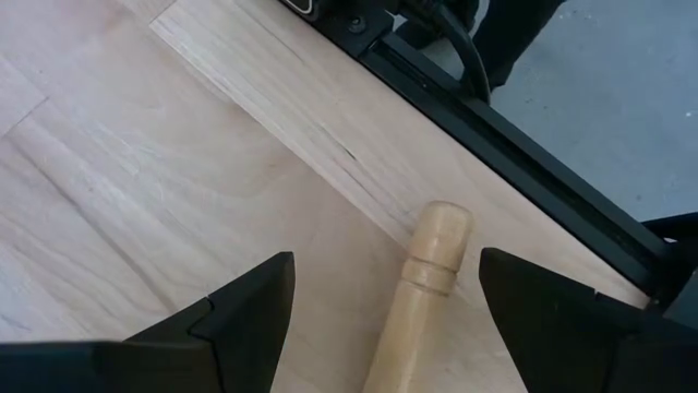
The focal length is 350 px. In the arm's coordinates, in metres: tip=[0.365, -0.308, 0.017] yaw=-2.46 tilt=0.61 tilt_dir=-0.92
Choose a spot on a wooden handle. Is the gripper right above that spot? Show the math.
Wooden handle: pixel (421, 285)
Going straight down, the gripper lands at: (380, 264)
Error right in the picture ~ 0.012 m
Error up in the picture ~ -0.007 m
Picture right, in the arm's axes = (cos(yaw), sin(yaw)) = (cos(-2.46), sin(-2.46)) = (-0.777, -0.630)
Picture up, in the arm's axes = (-sin(yaw), cos(yaw)) = (0.630, -0.777)
Move = error right * picture right + error up * picture up = 0.012 * (-0.777, -0.630) + (-0.007) * (0.630, -0.777) = (-0.014, -0.002) m
Goal = tip + move = (0.365, -0.308) + (-0.014, -0.002) = (0.351, -0.310) m
Distance to move = sqrt((-0.014)**2 + (-0.002)**2) = 0.014 m
Lined up (within 0.02 m)? 0.014 < 0.02, so yes
